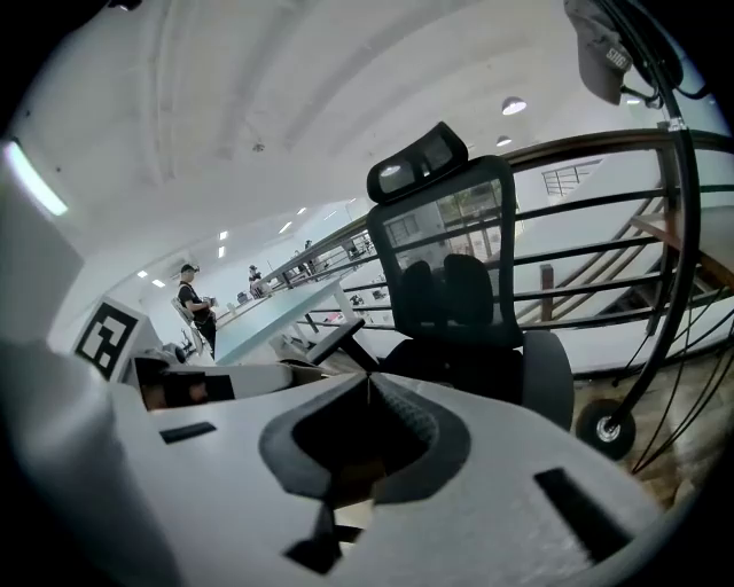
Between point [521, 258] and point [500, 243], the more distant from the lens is point [521, 258].
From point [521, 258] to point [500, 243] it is 13 inches.
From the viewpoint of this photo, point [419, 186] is 19 inches away.
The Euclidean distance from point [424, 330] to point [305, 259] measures 45 inches.
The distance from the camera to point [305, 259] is 55 inches.
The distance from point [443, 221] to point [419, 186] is 5 inches.
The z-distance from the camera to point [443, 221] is 19 inches.
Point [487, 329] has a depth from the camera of 18 inches.
